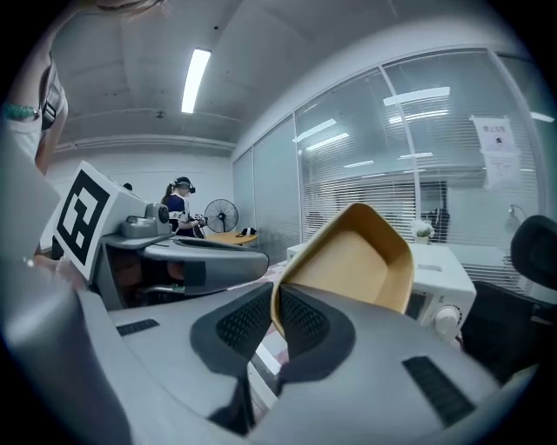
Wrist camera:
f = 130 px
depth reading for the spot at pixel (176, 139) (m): 1.94
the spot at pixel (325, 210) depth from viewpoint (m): 1.21
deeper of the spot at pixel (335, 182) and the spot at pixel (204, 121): spot at pixel (204, 121)
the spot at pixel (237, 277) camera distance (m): 0.10
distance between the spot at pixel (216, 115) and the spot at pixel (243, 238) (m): 2.31
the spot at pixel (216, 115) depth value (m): 1.91
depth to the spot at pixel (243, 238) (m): 1.85
